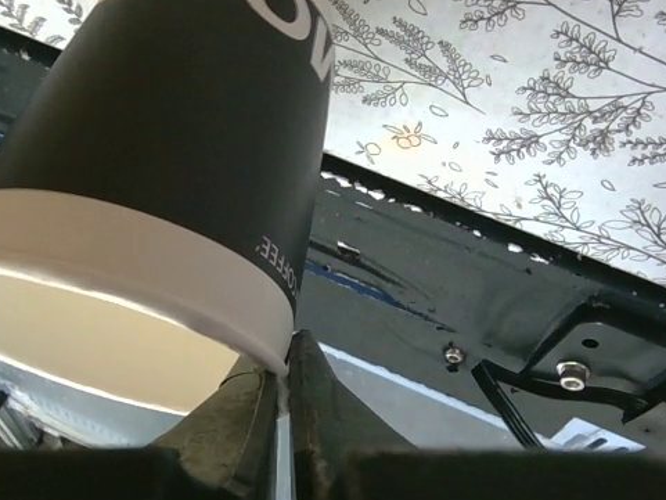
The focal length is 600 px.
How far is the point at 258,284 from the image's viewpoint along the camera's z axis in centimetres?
10.7

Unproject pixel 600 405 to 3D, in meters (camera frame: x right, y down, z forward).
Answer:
(0.122, 0.071, 0.282)

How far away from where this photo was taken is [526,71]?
187mm

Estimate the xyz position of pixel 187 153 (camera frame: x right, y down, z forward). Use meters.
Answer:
(-0.027, -0.018, 0.108)

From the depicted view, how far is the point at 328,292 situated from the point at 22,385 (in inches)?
19.19

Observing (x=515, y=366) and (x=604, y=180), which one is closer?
(x=604, y=180)

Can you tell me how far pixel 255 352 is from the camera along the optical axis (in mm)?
104

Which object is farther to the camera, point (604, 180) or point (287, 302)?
point (604, 180)

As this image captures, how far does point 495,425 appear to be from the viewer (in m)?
0.335

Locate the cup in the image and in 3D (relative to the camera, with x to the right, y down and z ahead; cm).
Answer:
(173, 130), at (-3.0, -2.2, 11.0)

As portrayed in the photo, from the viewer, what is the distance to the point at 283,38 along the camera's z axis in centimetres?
13.9

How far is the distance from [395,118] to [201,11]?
0.322ft

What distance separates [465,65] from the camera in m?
0.191

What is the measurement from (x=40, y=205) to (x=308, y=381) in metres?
0.053

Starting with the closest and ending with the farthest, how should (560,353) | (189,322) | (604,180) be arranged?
(189,322), (604,180), (560,353)

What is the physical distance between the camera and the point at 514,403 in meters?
0.302

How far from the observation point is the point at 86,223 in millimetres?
94

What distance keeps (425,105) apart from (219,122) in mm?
108
